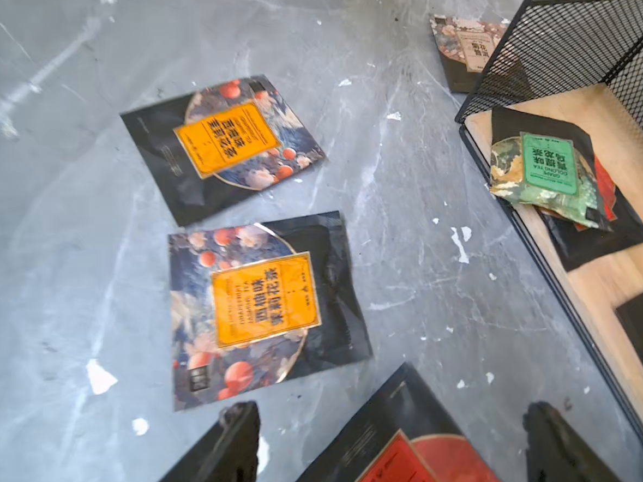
Q1. Which lies at the greater depth: point <612, 314> or point <332, 23>?
A1. point <332, 23>

Q2. What's the depth of point <219, 31> in this frame in cm? Round it. Digits only.
A2. 28

Q3. Find the depth of point <637, 190>. Give it in cm. Round it. Digits only.
A3. 24

Q4. Compute the norm of the vector from point <219, 31> to point <428, 310>. Give it in cm. Round it. Digits only.
A4. 24

Q5. I need the actual distance from point <403, 481> to point <185, 180>, not the on-screen one. Give it in cm. Round it. Digits only.
A5. 19

Q6. Depth to point <403, 481>, please. Give it in cm. Round it. Digits only.
A6. 17

Q7. From where this photo was taken, how far away is point <428, 310> in cm? Round it. Digits only.
A7. 21

